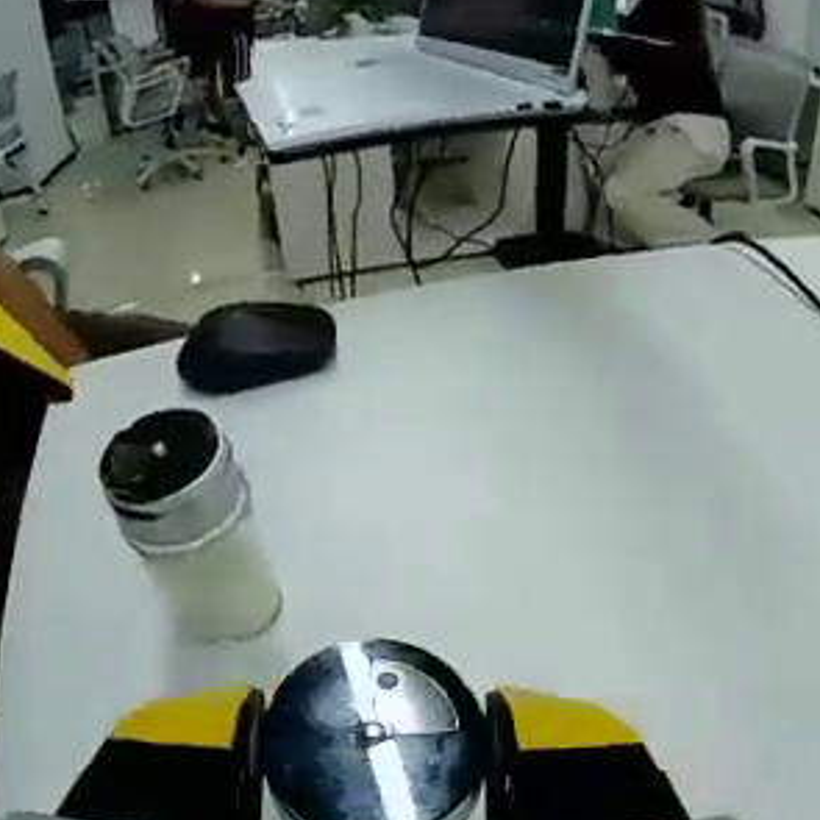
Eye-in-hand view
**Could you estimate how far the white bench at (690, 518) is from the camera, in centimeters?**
Depth: 24.8 centimeters.

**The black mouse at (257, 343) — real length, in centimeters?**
Probably 9.5 centimeters.

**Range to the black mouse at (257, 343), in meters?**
Depth: 0.344 meters.

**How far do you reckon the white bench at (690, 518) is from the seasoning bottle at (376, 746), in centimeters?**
Looks like 21.3 centimeters.

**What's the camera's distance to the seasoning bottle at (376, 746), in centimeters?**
Approximately 9.7 centimeters.

